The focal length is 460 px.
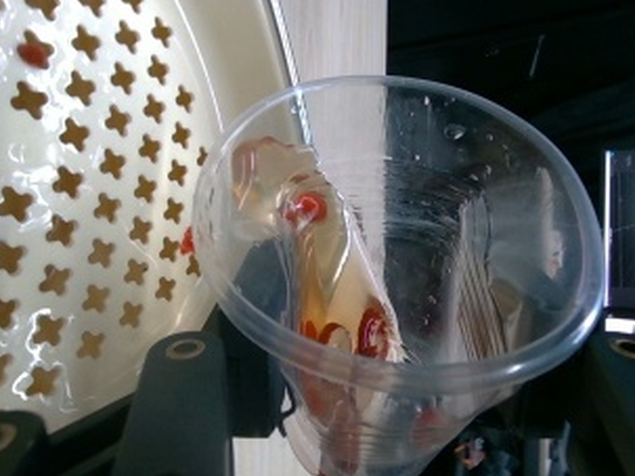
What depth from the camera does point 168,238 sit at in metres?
0.132

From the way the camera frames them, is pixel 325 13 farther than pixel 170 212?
Yes

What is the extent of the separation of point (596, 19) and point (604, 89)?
2.004ft

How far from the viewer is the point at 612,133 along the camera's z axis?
1935mm

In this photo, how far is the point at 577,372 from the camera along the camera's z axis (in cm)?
7.1

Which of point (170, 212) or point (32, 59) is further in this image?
point (170, 212)

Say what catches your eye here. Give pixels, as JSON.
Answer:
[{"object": "clear plastic cup", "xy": [399, 273]}]

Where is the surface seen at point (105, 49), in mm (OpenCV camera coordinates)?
(-52, -47, 115)

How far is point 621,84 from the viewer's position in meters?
1.903

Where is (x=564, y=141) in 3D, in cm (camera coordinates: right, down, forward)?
(110.5, -43.1, 197.7)

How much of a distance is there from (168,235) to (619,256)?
78.93 inches

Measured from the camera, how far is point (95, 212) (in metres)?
0.113

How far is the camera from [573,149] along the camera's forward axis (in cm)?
192.5

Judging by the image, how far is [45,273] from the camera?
10.2 centimetres

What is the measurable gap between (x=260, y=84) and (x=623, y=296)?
199.4 centimetres

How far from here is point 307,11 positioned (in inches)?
15.16

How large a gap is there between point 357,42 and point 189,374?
46.5 cm
